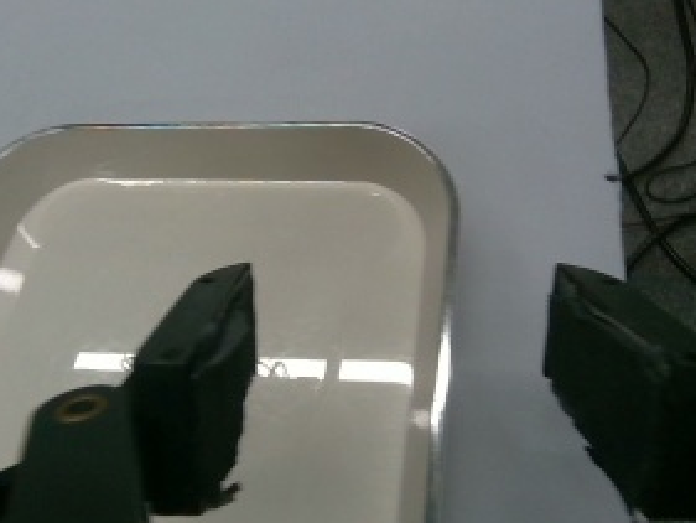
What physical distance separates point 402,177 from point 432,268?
2.9 centimetres

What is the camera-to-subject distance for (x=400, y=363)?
13.8cm

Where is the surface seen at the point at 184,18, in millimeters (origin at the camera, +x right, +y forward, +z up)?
(-64, 213, 95)

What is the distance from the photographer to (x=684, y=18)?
3.055 ft

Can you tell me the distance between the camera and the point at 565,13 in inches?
7.14

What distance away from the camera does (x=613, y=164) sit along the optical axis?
0.154 m

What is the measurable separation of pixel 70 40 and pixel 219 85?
3.03 inches

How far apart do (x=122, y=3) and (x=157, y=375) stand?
0.689ft

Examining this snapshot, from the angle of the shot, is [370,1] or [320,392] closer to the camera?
[320,392]

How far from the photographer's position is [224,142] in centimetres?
16.4

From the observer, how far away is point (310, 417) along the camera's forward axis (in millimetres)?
136

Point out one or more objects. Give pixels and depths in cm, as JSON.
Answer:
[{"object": "small shiny metal tray", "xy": [447, 261], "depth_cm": 13.3}]

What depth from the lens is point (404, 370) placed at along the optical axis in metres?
0.137

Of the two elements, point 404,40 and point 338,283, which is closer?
point 338,283

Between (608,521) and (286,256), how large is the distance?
0.104 metres

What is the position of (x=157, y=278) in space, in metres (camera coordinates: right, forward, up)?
(-0.057, 0.162, -0.005)

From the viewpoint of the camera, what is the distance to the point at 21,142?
175 mm

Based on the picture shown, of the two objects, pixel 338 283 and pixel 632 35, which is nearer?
pixel 338 283
